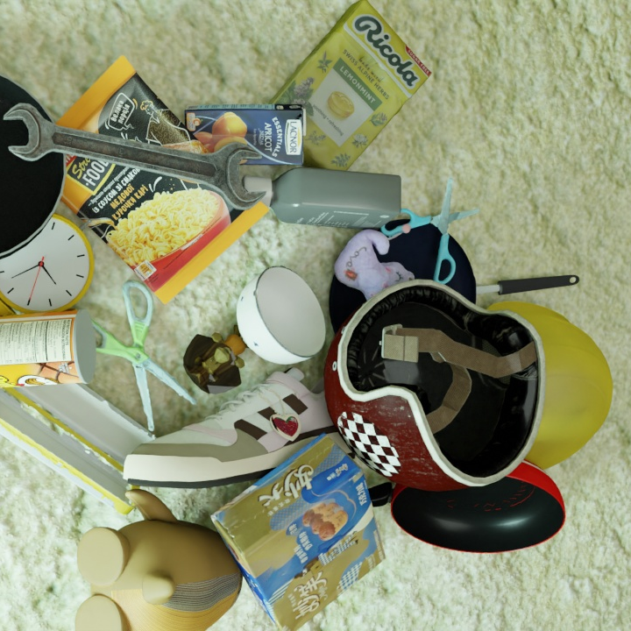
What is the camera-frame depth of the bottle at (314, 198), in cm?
91.4
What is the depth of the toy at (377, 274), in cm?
95.8
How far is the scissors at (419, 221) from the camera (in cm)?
98.7
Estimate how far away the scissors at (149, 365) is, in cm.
90.8
